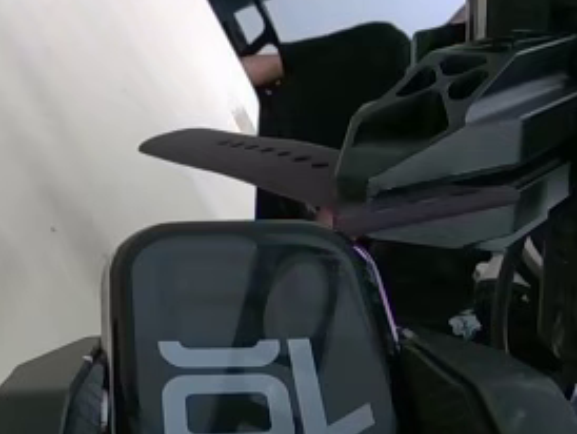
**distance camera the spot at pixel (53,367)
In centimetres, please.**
From the lens, the spot at pixel (53,367) is about 8.7 centimetres away.

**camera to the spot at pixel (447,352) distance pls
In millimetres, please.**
The range from the camera to the spot at pixel (447,352) is 90 millimetres.

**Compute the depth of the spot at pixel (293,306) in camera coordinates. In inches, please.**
From the viewpoint of this photo, the spot at pixel (293,306) is 3.9 inches away.

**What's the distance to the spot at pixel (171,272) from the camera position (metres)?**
The spot at pixel (171,272) lies at roughly 0.101 metres from the camera.

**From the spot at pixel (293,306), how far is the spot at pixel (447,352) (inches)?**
Between the spot at pixel (293,306) and the spot at pixel (447,352), the distance is 0.8 inches.

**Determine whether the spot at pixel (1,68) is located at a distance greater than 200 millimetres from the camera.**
yep

